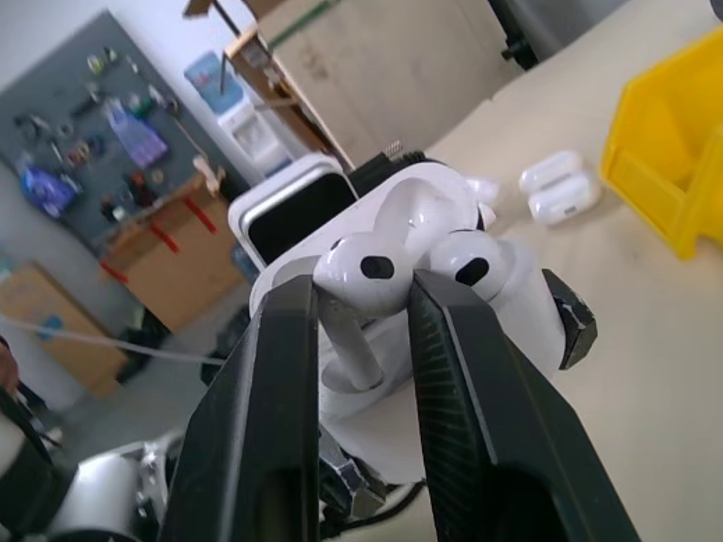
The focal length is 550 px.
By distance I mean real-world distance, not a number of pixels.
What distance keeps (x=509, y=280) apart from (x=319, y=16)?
0.99 meters

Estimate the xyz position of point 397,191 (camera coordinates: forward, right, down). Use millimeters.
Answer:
(190, 13, -27)

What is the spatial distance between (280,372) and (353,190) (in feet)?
0.46

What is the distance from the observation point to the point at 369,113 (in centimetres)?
106.2

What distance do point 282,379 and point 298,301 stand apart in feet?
0.06

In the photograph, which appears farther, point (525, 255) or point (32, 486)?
point (32, 486)

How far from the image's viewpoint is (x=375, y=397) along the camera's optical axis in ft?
0.36

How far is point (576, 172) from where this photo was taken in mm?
426

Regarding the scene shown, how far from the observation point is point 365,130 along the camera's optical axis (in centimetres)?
107.2

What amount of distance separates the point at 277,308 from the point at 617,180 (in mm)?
347

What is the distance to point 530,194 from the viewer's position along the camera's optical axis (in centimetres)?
44.7

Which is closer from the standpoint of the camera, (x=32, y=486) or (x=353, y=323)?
(x=353, y=323)

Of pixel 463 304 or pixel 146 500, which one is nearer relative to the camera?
pixel 463 304

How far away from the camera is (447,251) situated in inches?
5.93

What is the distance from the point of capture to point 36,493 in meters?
0.28

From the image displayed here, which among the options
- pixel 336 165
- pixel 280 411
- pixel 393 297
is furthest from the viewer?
pixel 336 165

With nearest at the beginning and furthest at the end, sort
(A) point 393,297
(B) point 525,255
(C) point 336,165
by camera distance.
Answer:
1. (A) point 393,297
2. (B) point 525,255
3. (C) point 336,165

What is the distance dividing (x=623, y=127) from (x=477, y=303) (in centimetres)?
33.9

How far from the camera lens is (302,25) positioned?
3.216ft

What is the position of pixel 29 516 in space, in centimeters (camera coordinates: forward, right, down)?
(27.6, -16.9, 12.5)

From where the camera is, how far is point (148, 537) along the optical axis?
28.4cm

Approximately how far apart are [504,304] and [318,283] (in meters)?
0.04

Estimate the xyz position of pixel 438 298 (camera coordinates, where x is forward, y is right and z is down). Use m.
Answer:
(0.082, 0.011, 0.004)
